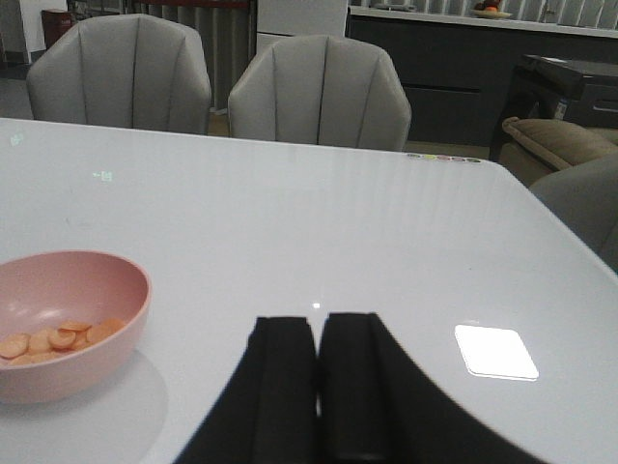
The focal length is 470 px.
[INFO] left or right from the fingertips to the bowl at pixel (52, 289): left
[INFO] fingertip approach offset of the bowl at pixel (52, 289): 0.235 m
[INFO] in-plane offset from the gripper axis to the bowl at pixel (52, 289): left 0.204 m and down 0.112 m
